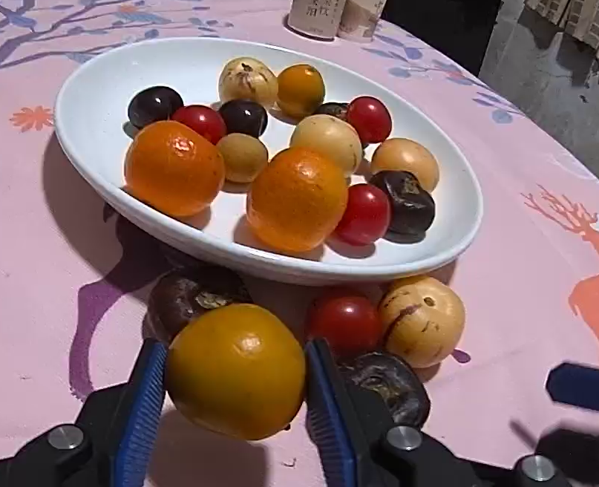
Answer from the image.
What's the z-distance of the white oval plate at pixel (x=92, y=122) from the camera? 231 mm.
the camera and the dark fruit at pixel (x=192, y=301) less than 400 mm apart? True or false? True.
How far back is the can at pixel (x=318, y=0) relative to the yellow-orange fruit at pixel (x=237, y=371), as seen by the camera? 398 mm.
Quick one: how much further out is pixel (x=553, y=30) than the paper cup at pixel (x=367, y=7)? 845 mm.
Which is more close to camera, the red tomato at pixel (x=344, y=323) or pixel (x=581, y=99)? The red tomato at pixel (x=344, y=323).
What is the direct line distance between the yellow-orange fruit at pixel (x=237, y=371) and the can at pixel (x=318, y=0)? 517 mm.
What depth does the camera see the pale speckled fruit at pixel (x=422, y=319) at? 176 mm.
